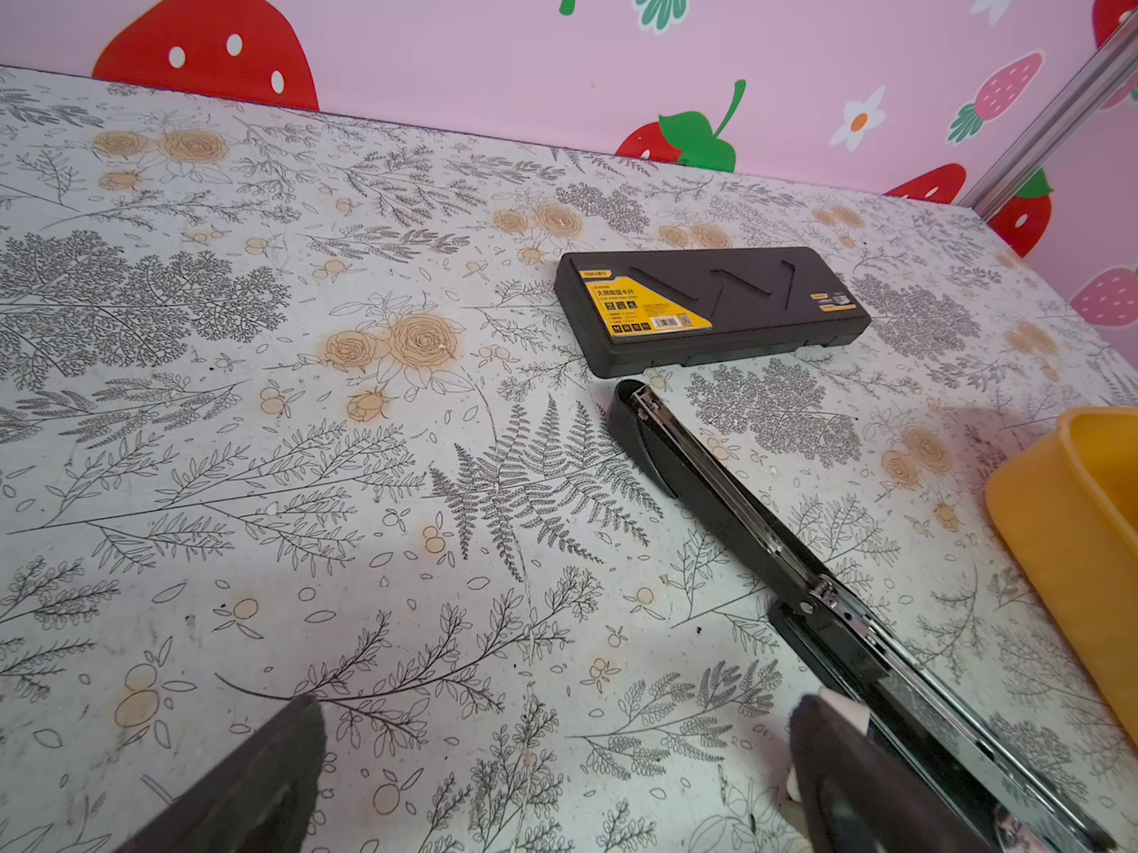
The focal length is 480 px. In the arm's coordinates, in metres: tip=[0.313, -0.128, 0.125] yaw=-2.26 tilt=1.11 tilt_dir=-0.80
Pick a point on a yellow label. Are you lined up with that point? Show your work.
Yellow label: pixel (634, 312)
Going straight down, the gripper lands at: (489, 771)
Gap right in the picture ≈ 0.072 m
Gap up in the picture ≈ 0.237 m
Picture right, in the arm's axes = (cos(yaw), sin(yaw)) = (cos(-2.26), sin(-2.26)) = (-0.636, -0.772)
Picture up, in the arm's axes = (-sin(yaw), cos(yaw)) = (0.772, -0.636)
Move = gap right × picture right + gap up × picture up = 0.072 × (-0.636, -0.772) + 0.237 × (0.772, -0.636) = (0.137, -0.206) m
Target = tip + move = (0.313, -0.128) + (0.137, -0.206) = (0.450, -0.334) m
Length of the move = √(0.137² + (-0.206)²) = 0.247 m
Lined up (within 0.02 m)? 0.247 ≥ 0.02, so no
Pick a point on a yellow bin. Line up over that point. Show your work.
Yellow bin: pixel (1104, 502)
Going straight down, the gripper lands at: (489, 771)
Gap right in the picture ≈ 0.319 m
Gap up in the picture ≈ 0.115 m
Picture right, in the arm's axes = (cos(yaw), sin(yaw)) = (cos(-2.26), sin(-2.26)) = (-0.636, -0.772)
Picture up, in the arm's axes = (-sin(yaw), cos(yaw)) = (0.772, -0.636)
Move = gap right × picture right + gap up × picture up = 0.319 × (-0.636, -0.772) + 0.115 × (0.772, -0.636) = (-0.114, -0.319) m
Target = tip + move = (0.313, -0.128) + (-0.114, -0.319) = (0.199, -0.447) m
Length of the move = √((-0.114)² + (-0.319)²) = 0.339 m
Lined up to begin with (within 0.02 m)? 0.339 ≥ 0.02, so no
